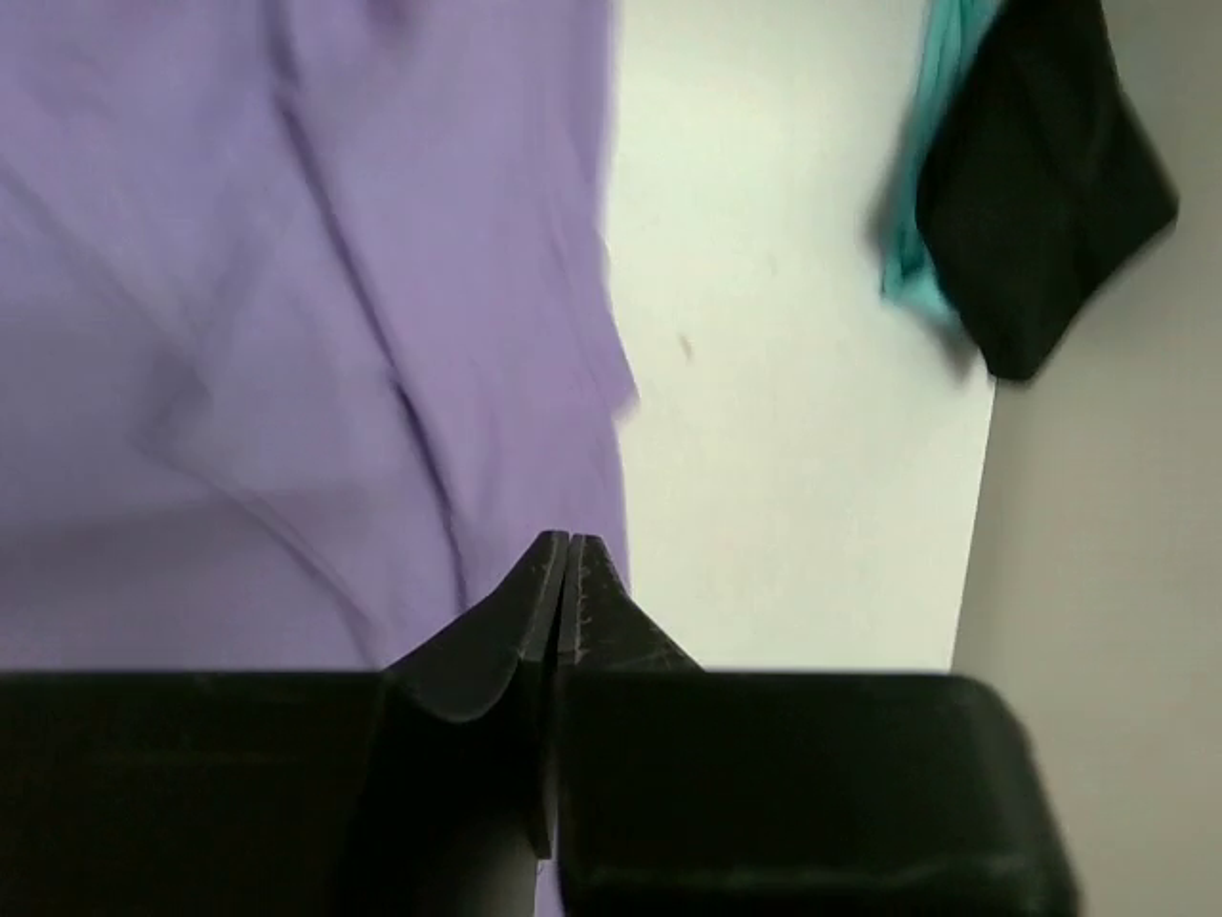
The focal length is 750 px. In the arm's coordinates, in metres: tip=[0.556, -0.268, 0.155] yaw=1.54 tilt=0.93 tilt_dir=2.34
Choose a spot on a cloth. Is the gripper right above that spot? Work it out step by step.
Cloth: at (940, 75)
Where the gripper would land: (297, 431)
Error right in the picture ≈ 0.386 m
Error up in the picture ≈ 0.160 m
Picture right, in the arm's axes = (cos(yaw), sin(yaw)) = (cos(1.54), sin(1.54)) = (0.031, 1.000)
Picture up, in the arm's axes = (-sin(yaw), cos(yaw)) = (-1.000, 0.031)
Move = error right · picture right + error up · picture up = 0.386 · (0.031, 1.000) + 0.160 · (-1.000, 0.031) = (-0.148, 0.391) m
Goal = tip + move = (0.556, -0.268) + (-0.148, 0.391) = (0.408, 0.123) m
Distance to move = √((-0.148)² + 0.391²) = 0.418 m
Lined up (within 0.02 m)? 0.418 ≥ 0.02, so no
